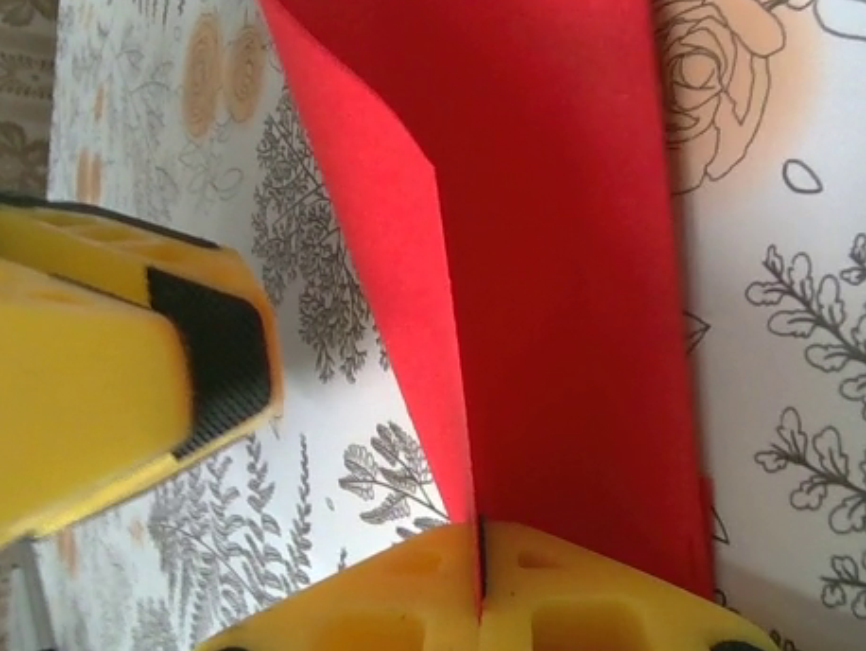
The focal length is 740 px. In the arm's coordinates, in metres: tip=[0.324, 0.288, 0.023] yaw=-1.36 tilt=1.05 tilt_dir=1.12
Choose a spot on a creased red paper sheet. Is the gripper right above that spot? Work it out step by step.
Creased red paper sheet: at (467, 33)
Where the gripper would land: (546, 545)
Error right in the image ≈ -0.006 m
Error up in the image ≈ 0.074 m
Image right, in the arm's axes = (cos(yaw), sin(yaw)) = (cos(-1.36), sin(-1.36)) = (0.209, -0.978)
Image up, in the arm's axes = (-sin(yaw), cos(yaw)) = (0.978, 0.209)
Move = error right × image right + error up × image up = -0.006 × (0.209, -0.978) + 0.074 × (0.978, 0.209) = (0.071, 0.021) m
Target = tip + move = (0.324, 0.288) + (0.071, 0.021) = (0.395, 0.309) m
Length of the move = √(0.071² + 0.021²) = 0.074 m
Lined up (within 0.02 m)? 0.074 ≥ 0.02, so no
